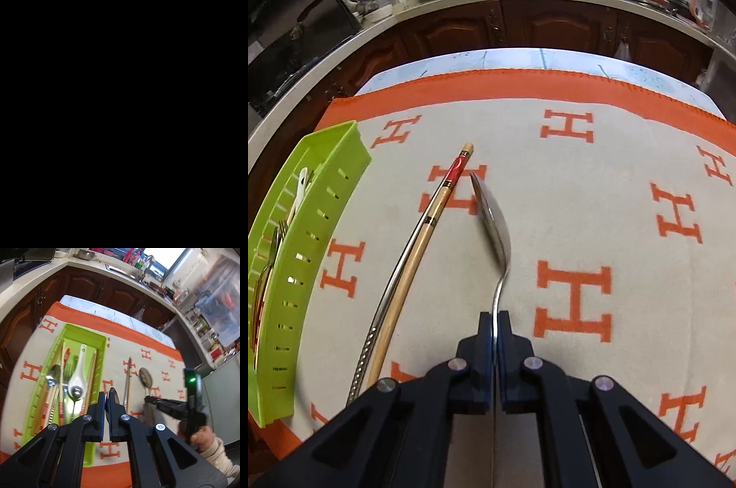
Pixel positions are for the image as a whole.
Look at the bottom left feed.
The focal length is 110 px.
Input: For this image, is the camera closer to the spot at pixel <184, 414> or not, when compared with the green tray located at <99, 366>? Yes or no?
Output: yes
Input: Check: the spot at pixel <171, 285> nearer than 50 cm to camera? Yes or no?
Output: no
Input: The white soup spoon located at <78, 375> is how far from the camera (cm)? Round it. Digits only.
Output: 24
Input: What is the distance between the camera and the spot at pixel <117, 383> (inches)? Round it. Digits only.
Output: 12
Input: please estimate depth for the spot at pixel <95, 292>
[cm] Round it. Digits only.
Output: 74
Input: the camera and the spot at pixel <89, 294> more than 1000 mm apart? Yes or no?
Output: no
